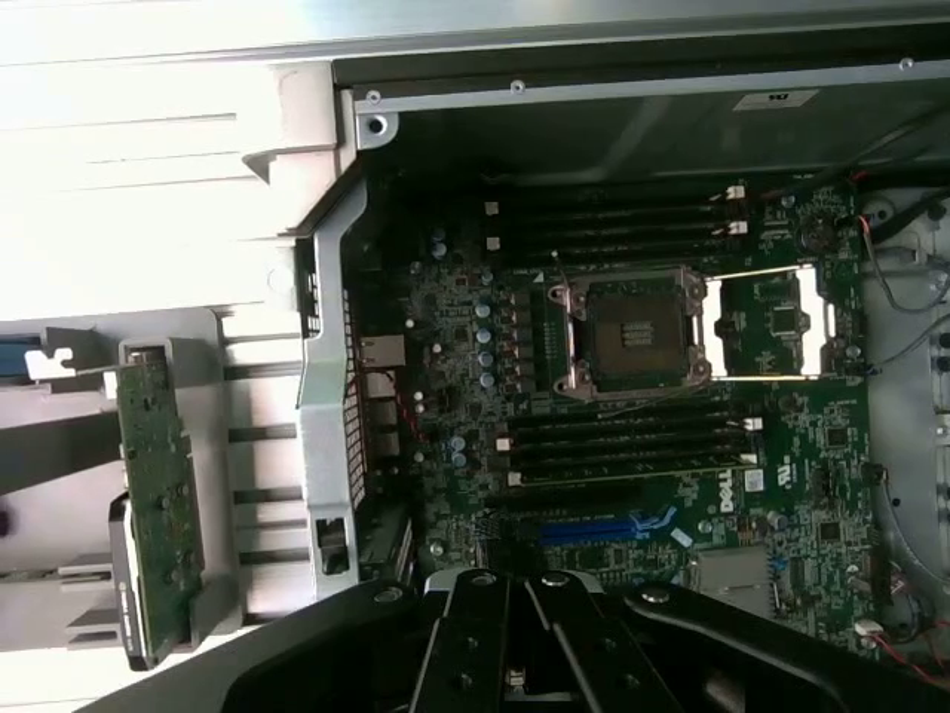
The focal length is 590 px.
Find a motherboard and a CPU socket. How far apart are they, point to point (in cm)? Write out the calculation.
Motherboard: pixel (615, 389), depth ≈ 35.4 cm
CPU socket: pixel (631, 323), depth ≈ 35.3 cm
Gap in the image plane ≈ 4.2 cm
Depth gap = 35.4 - 35.3 = 0.1 cm
Total distance = sqrt(gap in the image plane^2 + depth gap^2) = sqrt(4.2^2 + 0.1^2) = 4.2 cm
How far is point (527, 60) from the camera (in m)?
0.201
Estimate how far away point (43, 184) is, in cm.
36.4
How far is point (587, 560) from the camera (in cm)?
35.8
